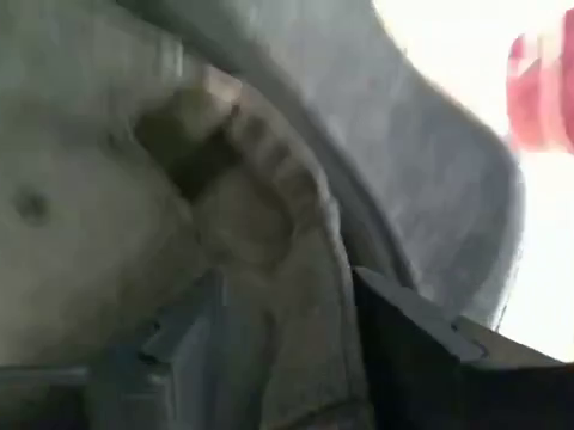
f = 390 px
> How far does the camera sit from the spot at <156, 63>?
A. 4.1 cm
B. 6.7 cm
C. 11.2 cm
D. 18.5 cm
C
> In the actual world, the spot at <74, 34> is how far from the spot at <19, 252>?
A. 6.5 cm
B. 16.3 cm
C. 10.3 cm
A
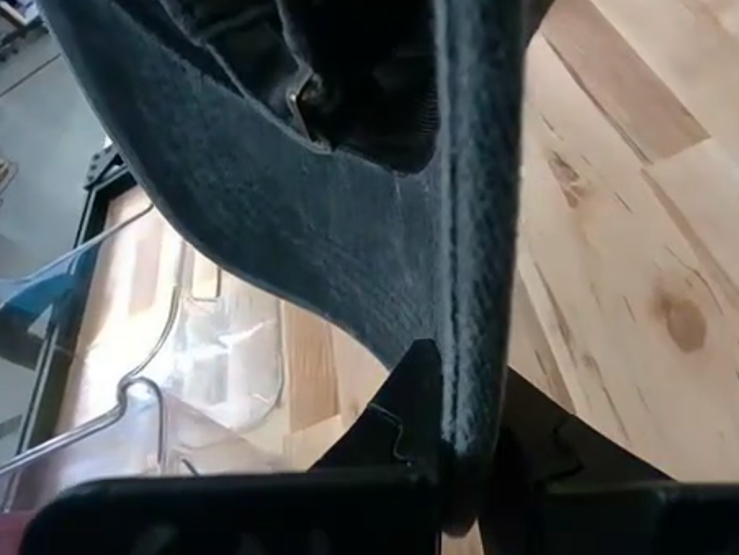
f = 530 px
> How far does the camera sit from the spot at <525, 230>?
A. 15.2 cm
B. 32.8 cm
B
> In the actual world, the spot at <123, 275> is how far from the spot at <206, 333>?
A. 36.5 cm
B. 17.3 cm
C. 8.2 cm
B
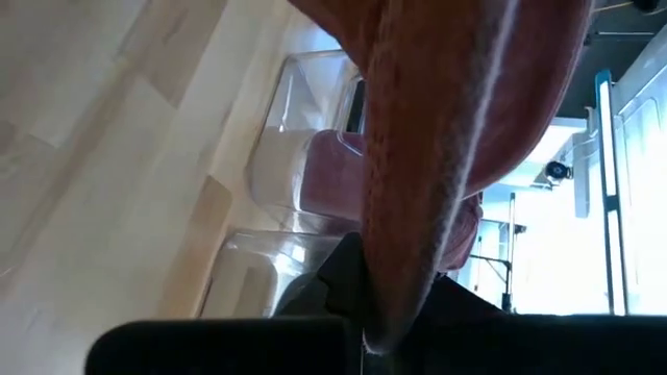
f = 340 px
> How far does the camera sit from the spot at <648, 251>?
A. 296.1 cm
B. 114.9 cm
C. 184.5 cm
A
> In the actual world, the spot at <32, 309> is how far from the spot at <306, 84>?
A. 55.6 cm
B. 29.2 cm
B
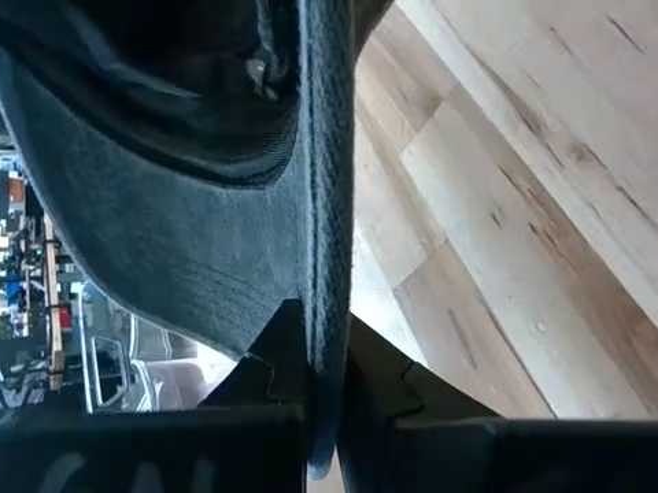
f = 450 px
> How far does the camera sit from the spot at <598, 303>?
A. 6.9 cm
B. 32.8 cm
C. 3.1 cm
D. 15.0 cm
D
> In the actual world, the spot at <329, 389> is how far from the spot at <517, 76>?
A. 14.9 cm
B. 8.7 cm
C. 25.8 cm
D. 44.4 cm
A
